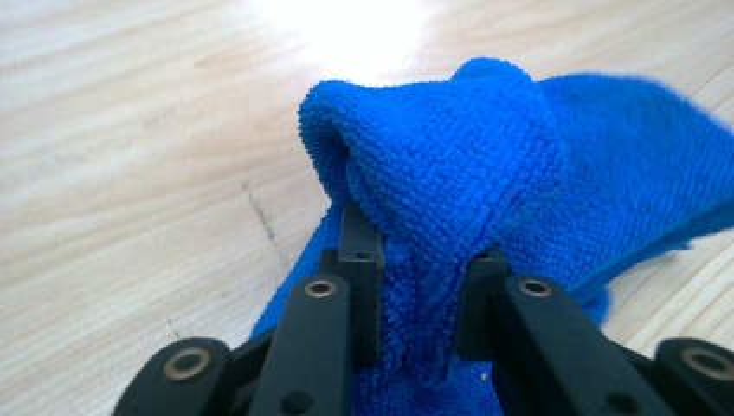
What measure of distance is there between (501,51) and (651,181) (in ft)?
0.447

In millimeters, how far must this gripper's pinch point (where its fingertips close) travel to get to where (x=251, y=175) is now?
77

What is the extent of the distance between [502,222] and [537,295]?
0.018 meters

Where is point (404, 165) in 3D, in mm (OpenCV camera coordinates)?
(8, -9, 80)

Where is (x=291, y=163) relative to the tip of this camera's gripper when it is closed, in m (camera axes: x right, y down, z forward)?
(-0.042, -0.027, 0.049)

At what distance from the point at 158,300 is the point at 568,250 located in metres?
0.131

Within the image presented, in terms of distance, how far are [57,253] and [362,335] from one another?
0.128 metres

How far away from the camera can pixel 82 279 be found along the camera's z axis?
0.436 ft

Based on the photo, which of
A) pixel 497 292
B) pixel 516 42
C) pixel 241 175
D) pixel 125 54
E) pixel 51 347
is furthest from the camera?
pixel 516 42

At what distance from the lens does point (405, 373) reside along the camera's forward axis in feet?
0.285

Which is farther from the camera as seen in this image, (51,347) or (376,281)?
(51,347)

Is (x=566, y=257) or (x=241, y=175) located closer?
(x=566, y=257)

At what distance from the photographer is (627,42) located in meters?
0.219

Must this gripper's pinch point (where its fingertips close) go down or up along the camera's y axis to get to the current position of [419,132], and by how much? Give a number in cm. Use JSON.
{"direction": "up", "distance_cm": 2.4}

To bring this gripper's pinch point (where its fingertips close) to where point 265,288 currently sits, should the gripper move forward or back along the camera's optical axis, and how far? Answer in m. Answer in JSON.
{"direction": "forward", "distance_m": 0.021}

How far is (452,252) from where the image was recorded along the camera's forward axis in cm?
7.7

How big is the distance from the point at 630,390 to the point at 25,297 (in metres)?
0.172

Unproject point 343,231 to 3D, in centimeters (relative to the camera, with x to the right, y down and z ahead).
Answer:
(-0.5, 0.5, 8.5)

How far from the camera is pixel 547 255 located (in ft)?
0.304

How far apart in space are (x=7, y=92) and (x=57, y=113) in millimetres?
30

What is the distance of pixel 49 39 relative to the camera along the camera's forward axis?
0.196 metres

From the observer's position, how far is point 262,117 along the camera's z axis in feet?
0.577

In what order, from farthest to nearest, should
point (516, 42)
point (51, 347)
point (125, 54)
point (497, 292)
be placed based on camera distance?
point (516, 42) → point (125, 54) → point (51, 347) → point (497, 292)

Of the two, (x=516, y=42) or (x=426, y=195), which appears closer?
(x=426, y=195)

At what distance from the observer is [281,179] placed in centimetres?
15.9

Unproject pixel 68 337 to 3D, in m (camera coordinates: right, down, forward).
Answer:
(-0.099, 0.043, 0.123)

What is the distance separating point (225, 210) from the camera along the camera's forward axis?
0.150 meters
